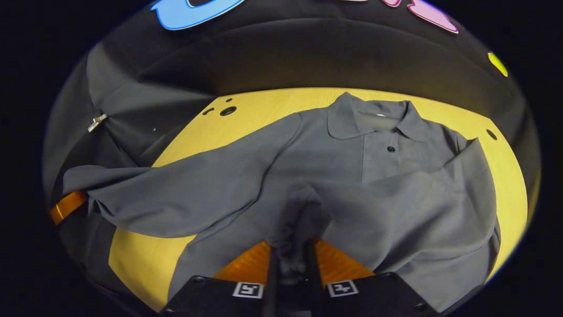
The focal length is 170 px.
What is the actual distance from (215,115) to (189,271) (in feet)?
1.54

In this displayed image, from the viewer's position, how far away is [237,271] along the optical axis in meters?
0.08

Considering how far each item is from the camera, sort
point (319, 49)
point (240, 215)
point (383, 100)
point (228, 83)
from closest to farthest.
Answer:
1. point (240, 215)
2. point (319, 49)
3. point (383, 100)
4. point (228, 83)

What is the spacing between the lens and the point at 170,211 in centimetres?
20.9

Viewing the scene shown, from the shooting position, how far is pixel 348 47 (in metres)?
0.29

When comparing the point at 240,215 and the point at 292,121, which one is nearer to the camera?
the point at 240,215

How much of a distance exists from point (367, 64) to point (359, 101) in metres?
0.13

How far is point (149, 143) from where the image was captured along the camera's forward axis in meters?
0.54

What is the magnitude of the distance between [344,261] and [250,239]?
0.397 ft

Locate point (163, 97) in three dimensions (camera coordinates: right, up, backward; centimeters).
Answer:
(-43.3, 26.1, -45.9)

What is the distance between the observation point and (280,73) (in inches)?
16.16

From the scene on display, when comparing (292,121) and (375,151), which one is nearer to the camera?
(375,151)

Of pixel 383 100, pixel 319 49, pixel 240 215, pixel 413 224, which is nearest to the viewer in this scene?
pixel 413 224

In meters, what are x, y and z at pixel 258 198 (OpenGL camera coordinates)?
(-0.033, -0.062, -0.225)

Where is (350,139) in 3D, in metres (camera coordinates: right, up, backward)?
(0.123, 0.039, -0.278)

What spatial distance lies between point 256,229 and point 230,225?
0.04 metres

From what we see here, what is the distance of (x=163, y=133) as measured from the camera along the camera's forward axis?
1.819 feet

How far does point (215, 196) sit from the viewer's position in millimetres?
229

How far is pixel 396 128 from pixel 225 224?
1.176 ft

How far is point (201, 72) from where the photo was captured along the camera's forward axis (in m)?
0.41

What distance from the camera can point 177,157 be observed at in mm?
370

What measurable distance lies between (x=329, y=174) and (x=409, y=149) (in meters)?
0.16

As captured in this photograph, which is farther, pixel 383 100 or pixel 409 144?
pixel 383 100
